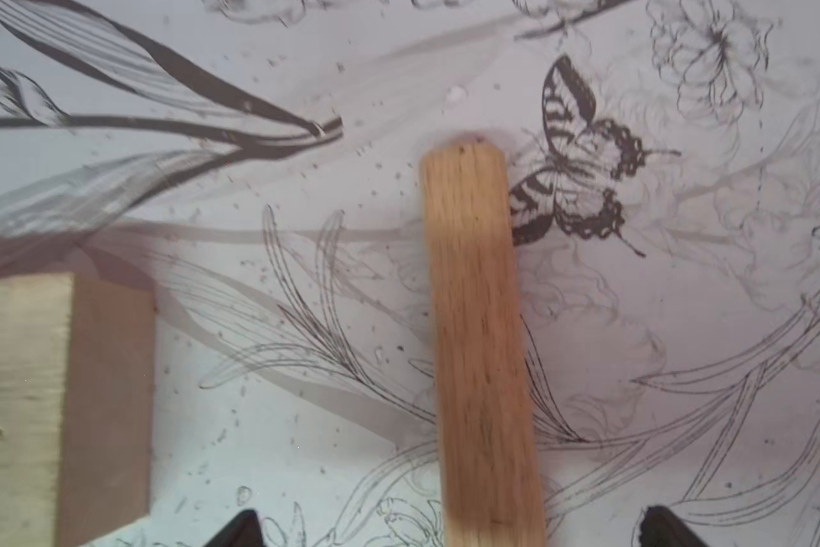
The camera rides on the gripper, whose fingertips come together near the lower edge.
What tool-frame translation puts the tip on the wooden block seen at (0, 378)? 13.8 cm to the left, 0.6 cm up, 4.3 cm forward
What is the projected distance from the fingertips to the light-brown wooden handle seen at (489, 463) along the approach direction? 4.2 cm
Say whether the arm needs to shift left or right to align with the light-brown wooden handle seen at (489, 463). right
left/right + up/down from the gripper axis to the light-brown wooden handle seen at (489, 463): 1.2 cm to the right, 2.4 cm down
